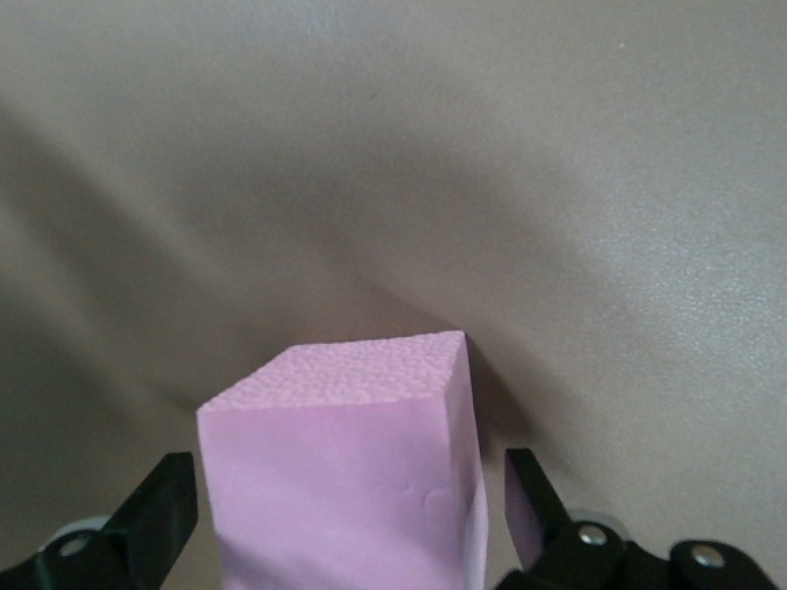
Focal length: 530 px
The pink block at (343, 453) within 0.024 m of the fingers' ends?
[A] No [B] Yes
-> A
